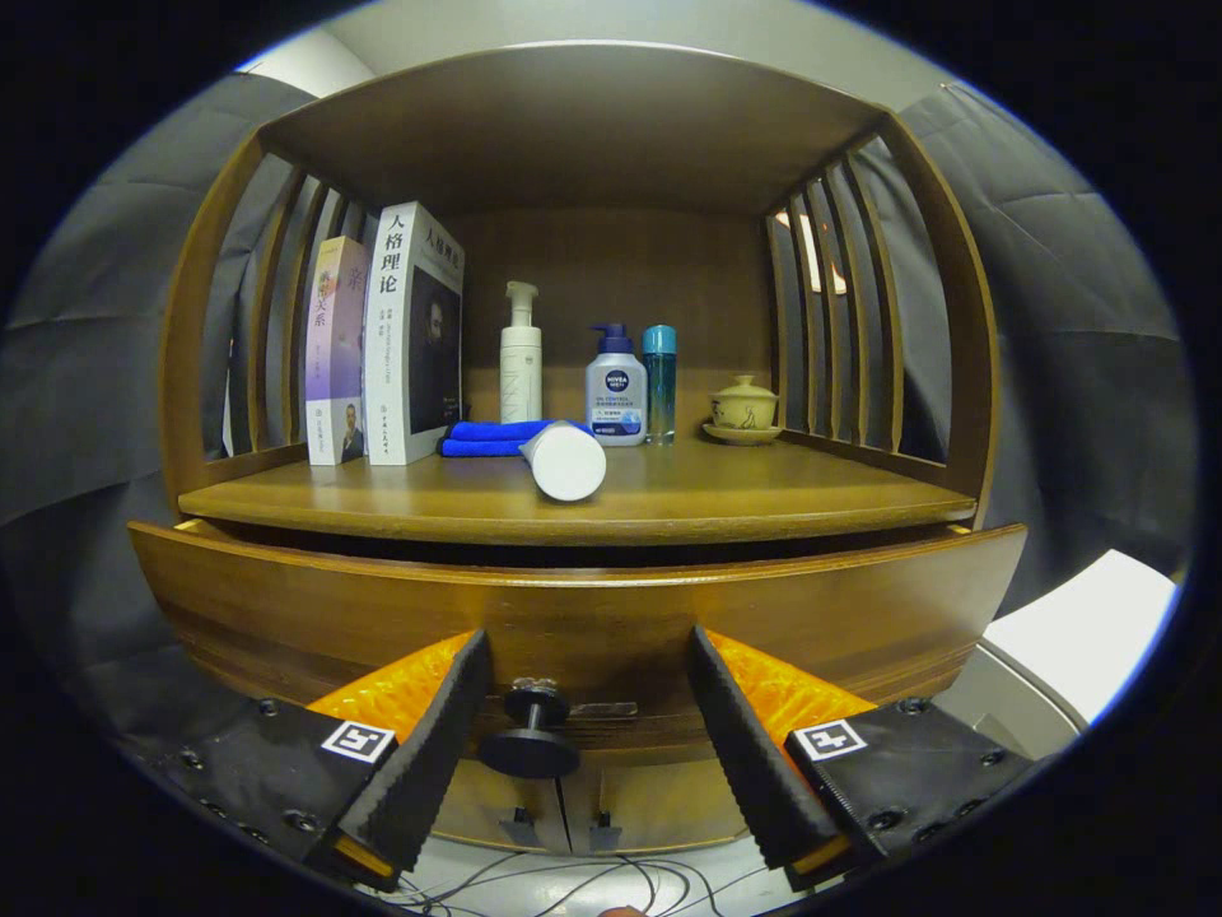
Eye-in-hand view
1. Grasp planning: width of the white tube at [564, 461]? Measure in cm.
3.8 cm
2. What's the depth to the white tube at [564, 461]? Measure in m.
0.200 m
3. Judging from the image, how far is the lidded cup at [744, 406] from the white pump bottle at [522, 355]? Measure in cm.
23.2 cm
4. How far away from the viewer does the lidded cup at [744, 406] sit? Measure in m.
0.404 m
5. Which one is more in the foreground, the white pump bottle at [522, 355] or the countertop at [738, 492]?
The countertop
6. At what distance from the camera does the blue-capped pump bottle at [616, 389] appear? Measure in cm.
39.5 cm
